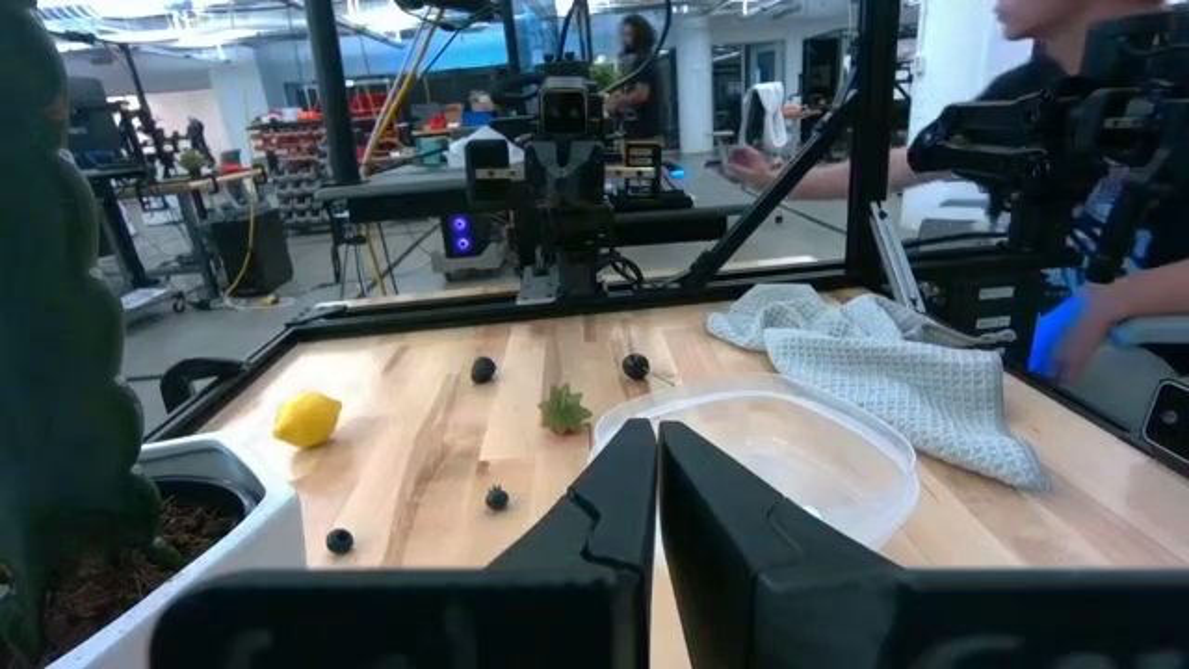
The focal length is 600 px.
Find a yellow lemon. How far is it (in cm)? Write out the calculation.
Location: (307, 419)
Edges: (298, 446), (316, 392)
Span in pixels = √((316 − 298)² + (446 − 392)²) = 57 px
True span ≈ 5.8 cm
Depth = focal length × true span / span in pixels = 600 × 5.8 / 57 = 61.1 cm
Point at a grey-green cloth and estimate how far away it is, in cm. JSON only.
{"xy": [861, 350], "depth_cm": 58.7}
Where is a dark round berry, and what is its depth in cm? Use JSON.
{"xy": [340, 541], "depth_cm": 47.7}
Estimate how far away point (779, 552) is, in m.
0.060
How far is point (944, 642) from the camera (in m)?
0.036
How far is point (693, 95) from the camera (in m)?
4.711
